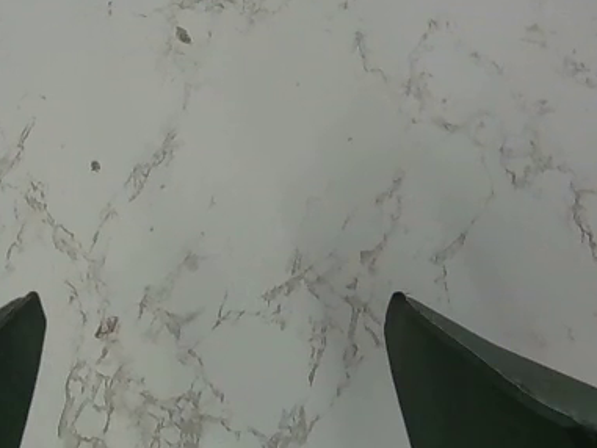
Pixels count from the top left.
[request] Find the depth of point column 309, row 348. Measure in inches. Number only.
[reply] 9.6
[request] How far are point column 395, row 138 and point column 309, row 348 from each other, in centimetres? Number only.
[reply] 9.3
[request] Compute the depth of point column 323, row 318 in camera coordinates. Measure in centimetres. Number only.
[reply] 24.6
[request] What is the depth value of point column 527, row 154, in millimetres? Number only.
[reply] 243
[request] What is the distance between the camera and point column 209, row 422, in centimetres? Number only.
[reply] 24.6
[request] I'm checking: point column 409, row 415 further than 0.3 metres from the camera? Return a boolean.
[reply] false
